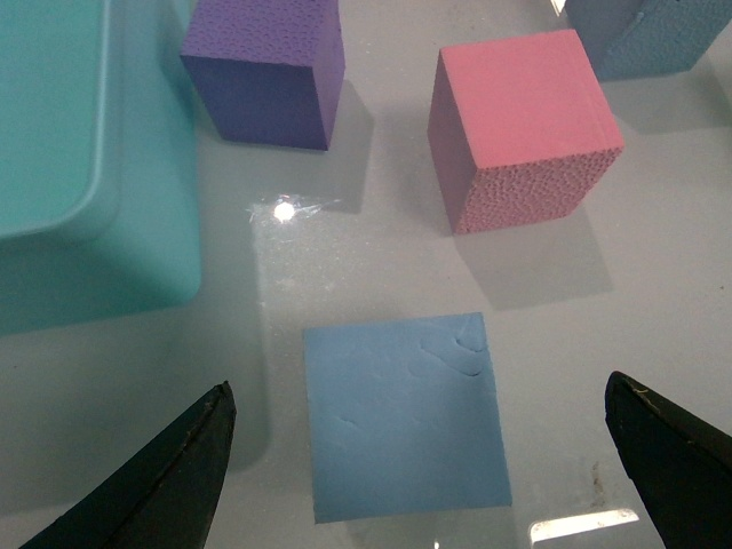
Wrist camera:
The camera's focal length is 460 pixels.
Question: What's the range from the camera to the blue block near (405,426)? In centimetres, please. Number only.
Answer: 14

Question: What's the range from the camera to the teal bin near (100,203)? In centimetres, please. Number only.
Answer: 13

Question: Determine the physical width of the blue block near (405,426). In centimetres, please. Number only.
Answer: 6

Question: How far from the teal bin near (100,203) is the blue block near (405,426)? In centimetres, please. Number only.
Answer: 11

